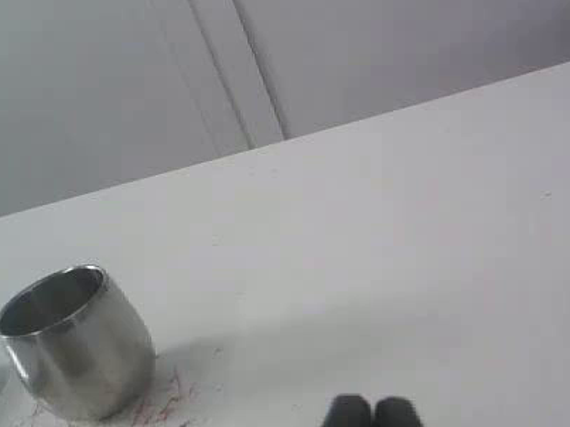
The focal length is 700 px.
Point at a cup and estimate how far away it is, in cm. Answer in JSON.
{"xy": [75, 341], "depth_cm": 39.5}
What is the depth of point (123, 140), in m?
1.137
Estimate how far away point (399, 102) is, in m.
1.139
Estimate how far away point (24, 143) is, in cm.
112.9
